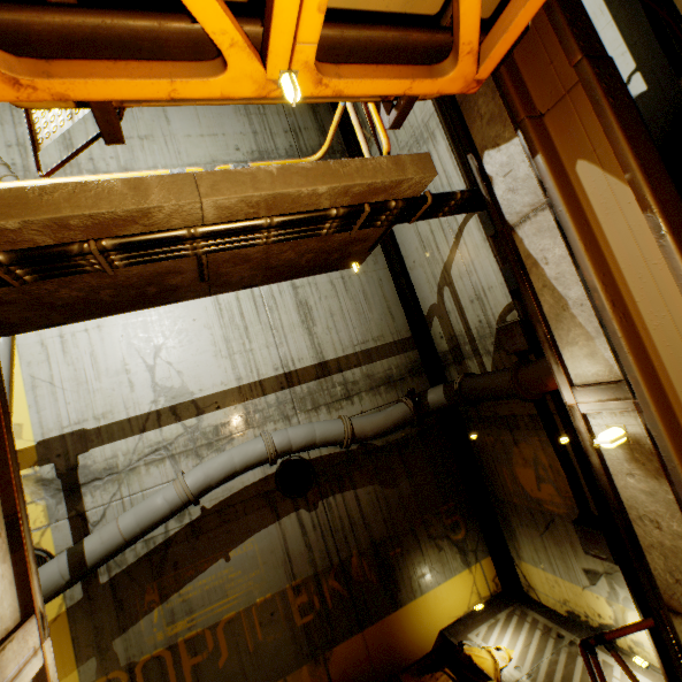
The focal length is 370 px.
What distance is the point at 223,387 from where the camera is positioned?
778 centimetres

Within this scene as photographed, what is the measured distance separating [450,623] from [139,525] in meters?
6.76

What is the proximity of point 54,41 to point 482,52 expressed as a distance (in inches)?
79.7

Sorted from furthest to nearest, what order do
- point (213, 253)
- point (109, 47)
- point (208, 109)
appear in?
point (208, 109) → point (213, 253) → point (109, 47)

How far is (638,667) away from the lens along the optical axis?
5826 millimetres

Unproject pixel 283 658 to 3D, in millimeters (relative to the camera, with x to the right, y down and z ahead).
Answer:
(-1084, 5961, 7049)

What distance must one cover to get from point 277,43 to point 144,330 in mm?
7193

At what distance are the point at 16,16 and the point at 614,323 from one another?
3140mm

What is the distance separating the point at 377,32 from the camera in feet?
5.71

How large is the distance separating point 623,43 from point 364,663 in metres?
10.7

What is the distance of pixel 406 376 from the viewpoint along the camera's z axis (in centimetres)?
909

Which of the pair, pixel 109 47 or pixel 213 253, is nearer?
pixel 109 47

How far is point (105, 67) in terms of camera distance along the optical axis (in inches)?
57.8

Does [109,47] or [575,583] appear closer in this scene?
[109,47]

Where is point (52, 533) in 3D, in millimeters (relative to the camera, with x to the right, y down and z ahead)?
(-4997, 3315, 6430)

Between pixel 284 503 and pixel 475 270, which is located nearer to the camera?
pixel 475 270

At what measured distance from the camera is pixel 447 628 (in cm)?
796

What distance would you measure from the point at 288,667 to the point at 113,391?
6187 millimetres

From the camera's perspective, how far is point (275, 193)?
8.87 ft

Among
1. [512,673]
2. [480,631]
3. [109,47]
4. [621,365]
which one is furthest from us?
[480,631]

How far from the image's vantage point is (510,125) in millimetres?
2800

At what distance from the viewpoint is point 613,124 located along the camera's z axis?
198 centimetres

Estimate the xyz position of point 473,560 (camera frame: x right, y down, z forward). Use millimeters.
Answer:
(3034, 5035, 8569)
